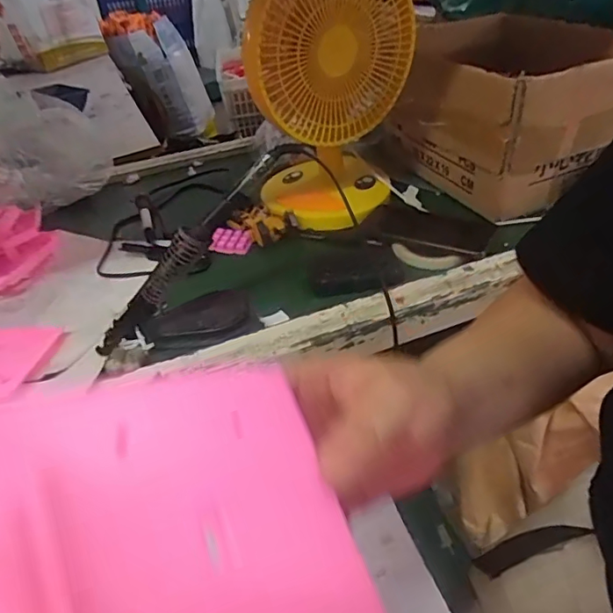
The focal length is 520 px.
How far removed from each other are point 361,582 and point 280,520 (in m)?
0.039

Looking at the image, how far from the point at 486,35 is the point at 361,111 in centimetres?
31.3

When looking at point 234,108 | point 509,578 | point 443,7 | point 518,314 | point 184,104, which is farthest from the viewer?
point 234,108

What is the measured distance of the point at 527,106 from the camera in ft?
1.932

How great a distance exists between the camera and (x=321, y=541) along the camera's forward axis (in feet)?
0.610

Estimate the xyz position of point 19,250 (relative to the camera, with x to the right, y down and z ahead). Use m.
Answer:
(-0.384, -0.075, 0.695)

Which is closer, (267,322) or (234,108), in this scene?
(267,322)

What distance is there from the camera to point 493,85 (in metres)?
0.599

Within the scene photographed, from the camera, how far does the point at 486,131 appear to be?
2.066 ft

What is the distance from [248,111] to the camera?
2.528 metres

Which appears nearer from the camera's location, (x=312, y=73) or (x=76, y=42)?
(x=312, y=73)

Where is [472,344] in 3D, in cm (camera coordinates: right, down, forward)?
(10.7, 2.5, 33.7)

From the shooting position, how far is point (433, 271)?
60.7cm

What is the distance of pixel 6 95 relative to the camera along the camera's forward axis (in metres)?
1.012

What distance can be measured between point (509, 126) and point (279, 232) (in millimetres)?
307

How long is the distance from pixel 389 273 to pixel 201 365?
244mm

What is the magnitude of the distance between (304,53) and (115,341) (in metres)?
0.383

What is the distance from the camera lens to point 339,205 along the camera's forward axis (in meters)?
0.729

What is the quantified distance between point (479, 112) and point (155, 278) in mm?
449

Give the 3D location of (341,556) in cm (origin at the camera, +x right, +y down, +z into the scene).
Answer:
(1.3, 9.0, 18.8)

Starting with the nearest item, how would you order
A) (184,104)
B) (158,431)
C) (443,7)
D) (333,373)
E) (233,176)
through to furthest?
(158,431)
(333,373)
(233,176)
(443,7)
(184,104)

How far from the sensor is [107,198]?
870mm

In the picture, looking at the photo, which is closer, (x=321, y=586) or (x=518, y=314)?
(x=321, y=586)
